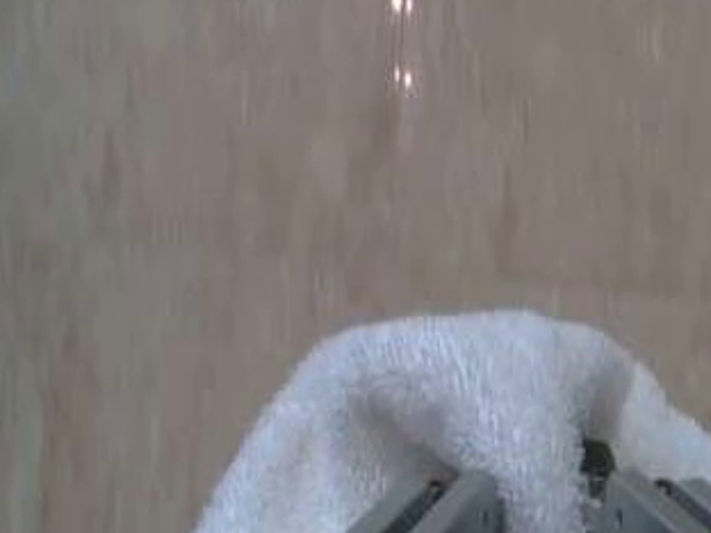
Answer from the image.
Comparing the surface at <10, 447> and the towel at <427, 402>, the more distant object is the surface at <10, 447>.
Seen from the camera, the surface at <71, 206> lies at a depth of 16 inches.
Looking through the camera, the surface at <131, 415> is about 16 inches away.
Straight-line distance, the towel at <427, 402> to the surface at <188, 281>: 9 inches.
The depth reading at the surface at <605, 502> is 6 inches.
